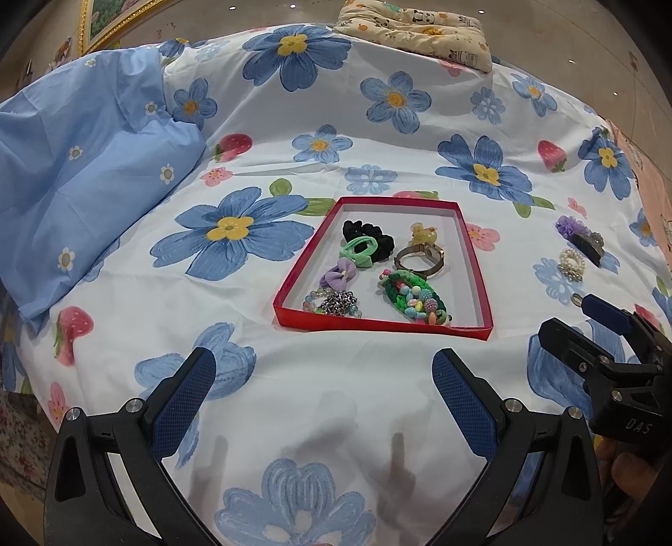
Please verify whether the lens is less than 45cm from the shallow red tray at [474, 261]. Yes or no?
yes
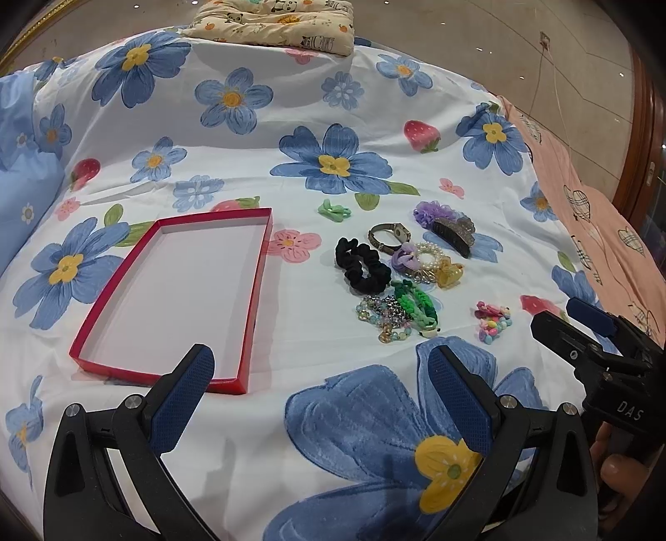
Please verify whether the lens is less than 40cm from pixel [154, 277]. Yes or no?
yes
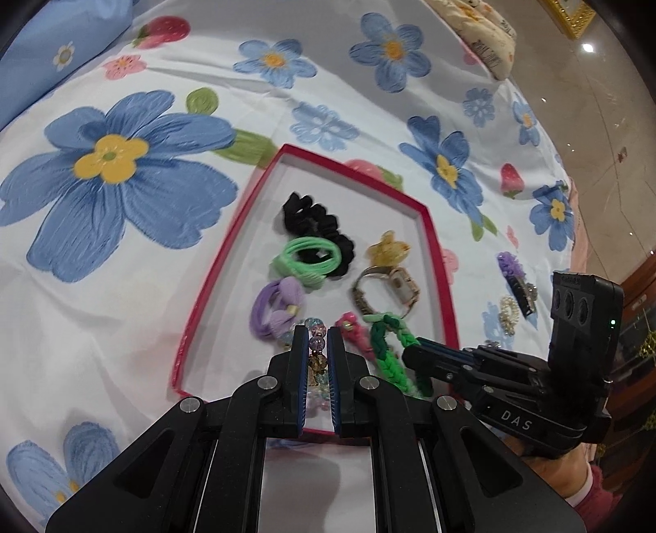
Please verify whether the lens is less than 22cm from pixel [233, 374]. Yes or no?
yes
